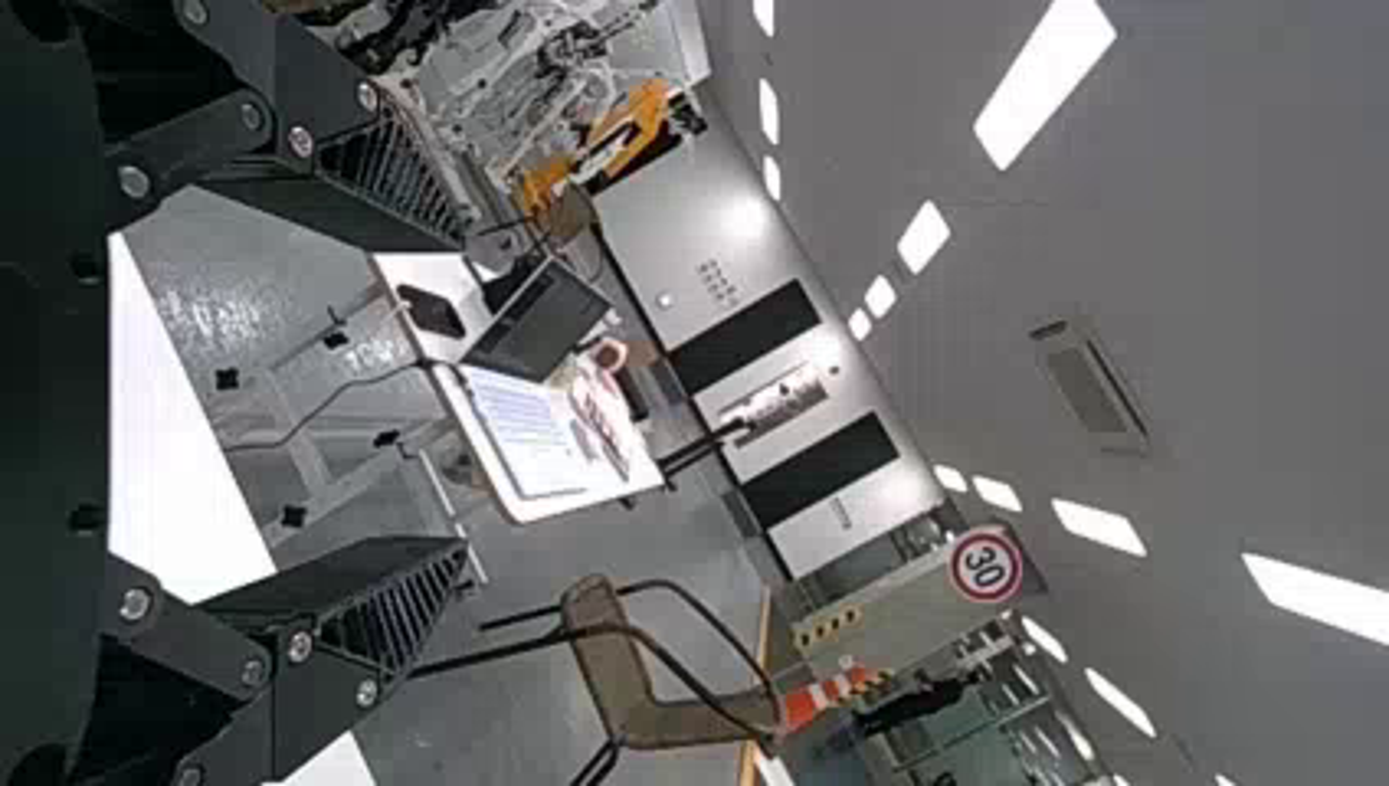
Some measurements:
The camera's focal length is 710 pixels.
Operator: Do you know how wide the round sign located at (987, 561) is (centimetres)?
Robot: Maybe 43.8 cm.
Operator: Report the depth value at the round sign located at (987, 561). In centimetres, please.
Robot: Around 451.5 cm.
